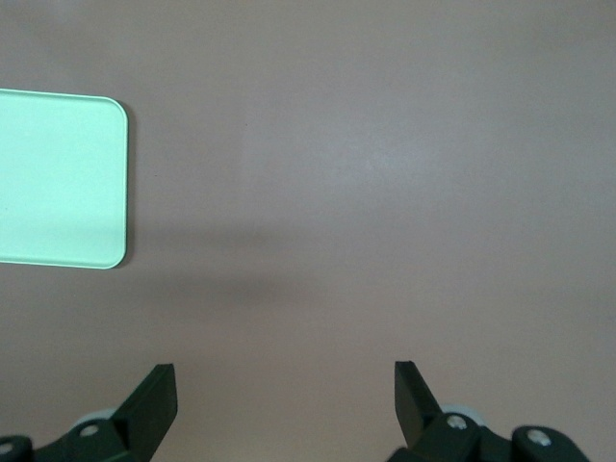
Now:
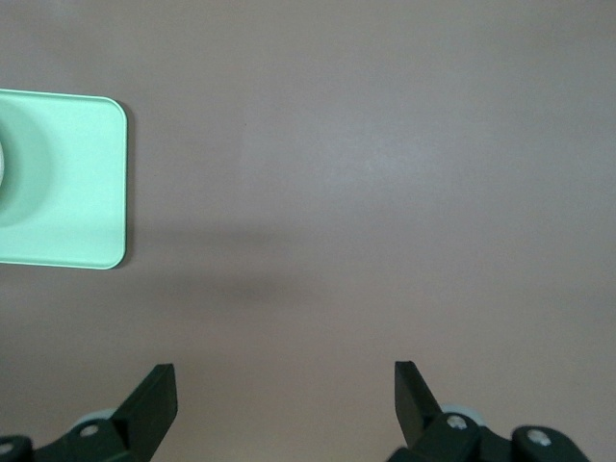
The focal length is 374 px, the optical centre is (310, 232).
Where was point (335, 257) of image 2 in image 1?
[335, 257]
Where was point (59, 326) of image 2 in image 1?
[58, 326]
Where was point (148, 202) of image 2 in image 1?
[148, 202]
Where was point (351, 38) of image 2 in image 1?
[352, 39]
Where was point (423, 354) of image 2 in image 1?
[423, 354]
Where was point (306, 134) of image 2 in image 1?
[306, 134]
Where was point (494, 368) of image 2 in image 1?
[494, 368]
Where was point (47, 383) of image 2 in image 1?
[46, 384]
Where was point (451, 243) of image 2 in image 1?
[451, 244]
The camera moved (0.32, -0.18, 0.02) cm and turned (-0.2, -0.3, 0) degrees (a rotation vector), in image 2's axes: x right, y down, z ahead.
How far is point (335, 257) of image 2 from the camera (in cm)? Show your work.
Same point in image 1: (335, 257)
Lens distortion: small
Corrected for the turn = (335, 257) rotated by (0.2, 0.3, 0) degrees = (337, 256)
Shift in x = 337 - 335 = 2 px, too small to triangulate
Depth by eye ≈ 59.8 cm
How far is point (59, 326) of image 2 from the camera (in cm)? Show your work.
Same point in image 1: (58, 326)
Lens distortion: small
Corrected for the turn = (58, 326) rotated by (0.2, 0.3, 0) degrees = (61, 324)
Shift in x = 61 - 59 = 2 px, too small to triangulate
Depth by eye ≈ 60.6 cm
